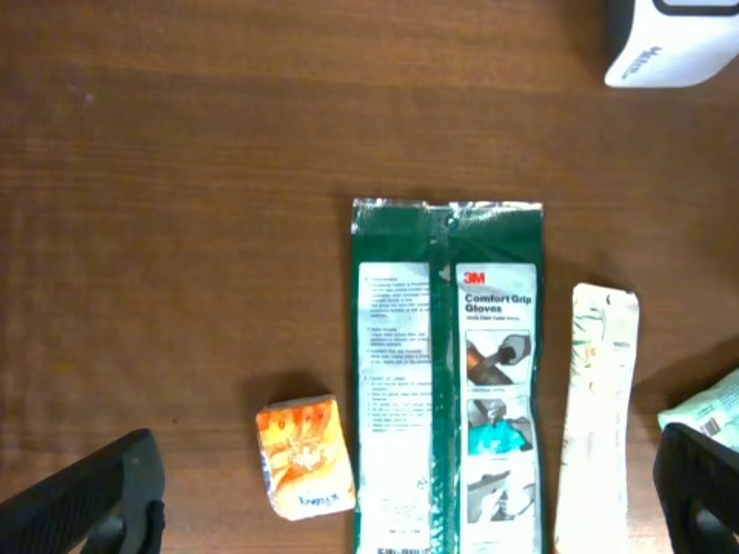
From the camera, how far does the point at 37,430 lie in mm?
357

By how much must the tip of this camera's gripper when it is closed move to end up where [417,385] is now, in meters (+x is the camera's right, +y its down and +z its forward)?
(0.027, 0.041, 0.250)

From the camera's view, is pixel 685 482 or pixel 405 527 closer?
pixel 685 482

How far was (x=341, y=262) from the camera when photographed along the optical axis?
0.368 metres

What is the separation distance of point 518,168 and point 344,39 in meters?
0.163

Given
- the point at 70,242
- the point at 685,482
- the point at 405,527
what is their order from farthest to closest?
the point at 70,242
the point at 405,527
the point at 685,482

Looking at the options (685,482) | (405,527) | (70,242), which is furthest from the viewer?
(70,242)

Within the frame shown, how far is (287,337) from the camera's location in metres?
0.364

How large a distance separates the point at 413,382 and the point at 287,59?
25.3cm

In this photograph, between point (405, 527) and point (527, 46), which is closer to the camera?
point (405, 527)

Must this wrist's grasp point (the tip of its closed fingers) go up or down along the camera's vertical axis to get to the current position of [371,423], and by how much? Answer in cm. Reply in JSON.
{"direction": "down", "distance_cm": 6.7}

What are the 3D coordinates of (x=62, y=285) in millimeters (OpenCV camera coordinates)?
(-212, 6, 363)

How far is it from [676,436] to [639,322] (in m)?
0.321

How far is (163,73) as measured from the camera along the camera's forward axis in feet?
1.226

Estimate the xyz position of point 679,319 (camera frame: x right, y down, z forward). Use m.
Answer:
(0.243, 0.033, 0.370)

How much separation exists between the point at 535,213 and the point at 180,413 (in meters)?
0.294

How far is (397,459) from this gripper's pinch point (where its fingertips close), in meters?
0.263

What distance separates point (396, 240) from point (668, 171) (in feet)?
0.740

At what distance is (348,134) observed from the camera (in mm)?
374

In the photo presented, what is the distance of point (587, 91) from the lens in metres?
0.379

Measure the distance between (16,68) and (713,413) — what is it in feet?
1.803

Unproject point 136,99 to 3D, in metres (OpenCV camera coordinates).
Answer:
(-0.166, -0.128, 0.372)

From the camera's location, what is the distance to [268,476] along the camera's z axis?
337mm

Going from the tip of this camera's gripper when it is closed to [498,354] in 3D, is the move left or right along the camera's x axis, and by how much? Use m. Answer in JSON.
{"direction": "right", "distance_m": 0.084}

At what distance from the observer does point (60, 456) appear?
1.169 feet

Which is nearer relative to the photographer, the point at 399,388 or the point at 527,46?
the point at 399,388

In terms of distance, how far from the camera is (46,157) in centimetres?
36.8
